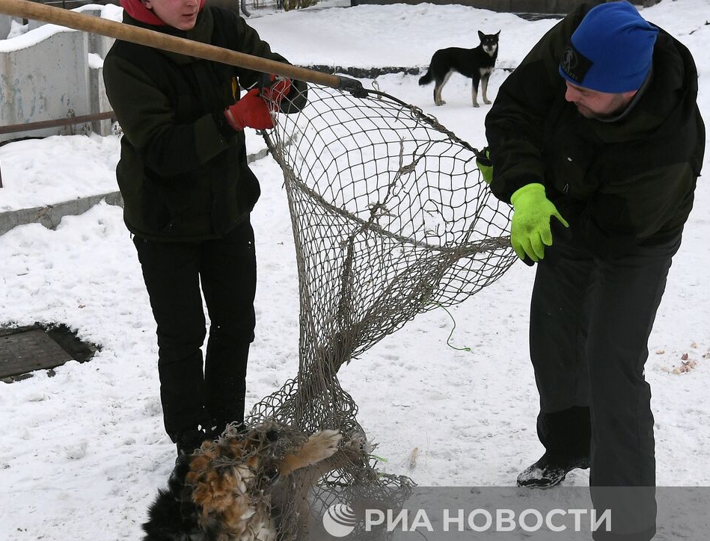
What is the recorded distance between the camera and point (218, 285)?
3430mm

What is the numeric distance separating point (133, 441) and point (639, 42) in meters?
2.59

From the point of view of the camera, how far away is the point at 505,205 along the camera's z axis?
17.7 feet

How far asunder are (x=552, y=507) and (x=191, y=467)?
1367mm

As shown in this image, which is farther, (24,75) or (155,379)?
(24,75)

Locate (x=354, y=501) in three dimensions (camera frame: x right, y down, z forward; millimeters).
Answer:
(-3, 767, 3021)

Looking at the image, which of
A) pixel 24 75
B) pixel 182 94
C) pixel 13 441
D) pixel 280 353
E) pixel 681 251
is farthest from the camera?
pixel 24 75

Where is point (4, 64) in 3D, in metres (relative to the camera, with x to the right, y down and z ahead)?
(-3.00, -1.76, 7.75)

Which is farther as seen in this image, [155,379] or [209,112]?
[155,379]

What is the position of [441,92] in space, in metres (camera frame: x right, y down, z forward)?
(1.17, -2.43, 12.46)

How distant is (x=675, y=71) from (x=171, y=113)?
1601 millimetres

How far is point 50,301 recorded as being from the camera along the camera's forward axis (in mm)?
5520

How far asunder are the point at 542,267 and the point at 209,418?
141 centimetres

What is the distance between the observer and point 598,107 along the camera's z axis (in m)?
2.55

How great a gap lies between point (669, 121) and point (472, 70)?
9323mm

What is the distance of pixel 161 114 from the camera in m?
3.03

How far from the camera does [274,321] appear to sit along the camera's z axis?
5.11 m

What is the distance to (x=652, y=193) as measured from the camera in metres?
2.52

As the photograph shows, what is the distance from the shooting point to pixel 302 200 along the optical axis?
3.15 meters

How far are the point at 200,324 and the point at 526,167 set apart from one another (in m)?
1.38

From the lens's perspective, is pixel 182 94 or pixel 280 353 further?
pixel 280 353

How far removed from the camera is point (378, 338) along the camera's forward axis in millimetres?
3292

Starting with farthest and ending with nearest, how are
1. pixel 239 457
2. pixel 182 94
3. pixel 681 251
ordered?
pixel 681 251 → pixel 182 94 → pixel 239 457
